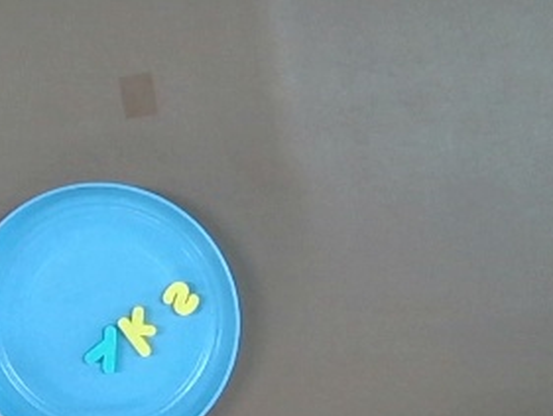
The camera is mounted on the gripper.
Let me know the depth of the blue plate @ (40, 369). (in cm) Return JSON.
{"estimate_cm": 52.9}
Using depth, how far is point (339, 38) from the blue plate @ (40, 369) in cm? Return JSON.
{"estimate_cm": 31.9}
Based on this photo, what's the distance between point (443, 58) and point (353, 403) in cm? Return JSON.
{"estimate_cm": 25.5}
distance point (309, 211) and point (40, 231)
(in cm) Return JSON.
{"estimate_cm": 19.4}
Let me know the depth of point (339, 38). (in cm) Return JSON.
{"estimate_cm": 56.4}
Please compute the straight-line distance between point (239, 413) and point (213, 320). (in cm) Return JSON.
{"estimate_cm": 7.3}
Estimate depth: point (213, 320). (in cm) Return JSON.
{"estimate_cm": 54.4}
